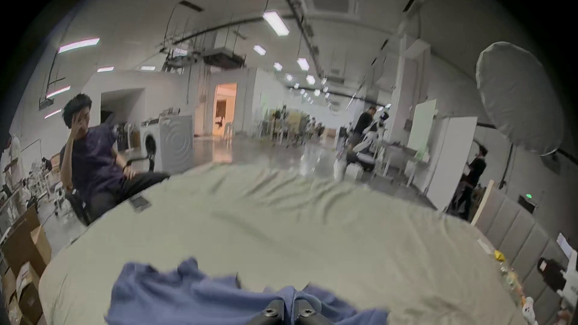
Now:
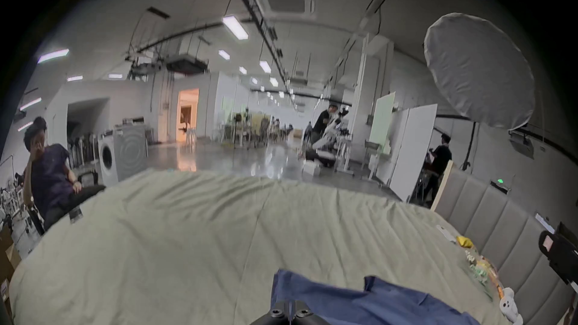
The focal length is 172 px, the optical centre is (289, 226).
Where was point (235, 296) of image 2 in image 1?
[373, 292]
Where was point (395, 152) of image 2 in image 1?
[434, 161]
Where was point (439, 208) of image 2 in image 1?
[479, 223]
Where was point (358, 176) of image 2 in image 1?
[396, 182]
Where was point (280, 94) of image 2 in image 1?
[316, 92]
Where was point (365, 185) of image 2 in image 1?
[399, 191]
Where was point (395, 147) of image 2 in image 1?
[434, 155]
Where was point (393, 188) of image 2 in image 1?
[430, 197]
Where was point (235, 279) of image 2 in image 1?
[368, 279]
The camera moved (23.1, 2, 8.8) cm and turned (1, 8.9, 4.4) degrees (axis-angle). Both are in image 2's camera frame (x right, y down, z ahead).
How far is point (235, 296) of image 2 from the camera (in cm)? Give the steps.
Match in image 1: (373, 292)
Lens distortion: too large to triangulate
Depth by eye ≈ 26.1 cm
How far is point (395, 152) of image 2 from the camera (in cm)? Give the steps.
Match in image 1: (434, 161)
Lens distortion: too large to triangulate
Depth by eye ≈ 289.9 cm
